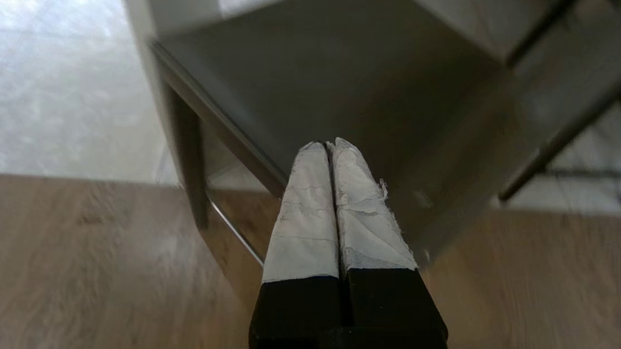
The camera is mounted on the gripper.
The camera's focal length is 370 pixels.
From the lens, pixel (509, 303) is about 965 millimeters away.
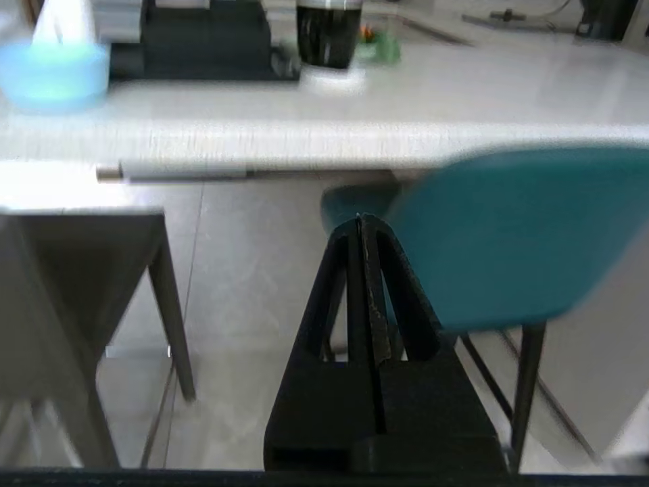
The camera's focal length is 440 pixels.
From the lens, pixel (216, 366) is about 1276 millimeters away.
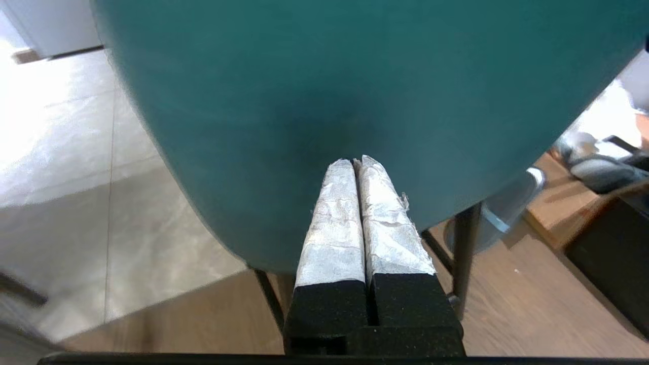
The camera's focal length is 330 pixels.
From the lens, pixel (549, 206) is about 810 millimeters away.
